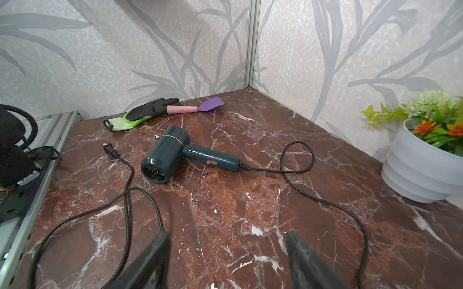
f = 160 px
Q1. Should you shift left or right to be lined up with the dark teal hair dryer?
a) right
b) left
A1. b

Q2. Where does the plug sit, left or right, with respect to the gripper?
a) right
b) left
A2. b

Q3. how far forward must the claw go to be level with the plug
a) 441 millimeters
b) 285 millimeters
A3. b

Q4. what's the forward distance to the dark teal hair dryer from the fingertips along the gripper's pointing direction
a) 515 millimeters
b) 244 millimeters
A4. b

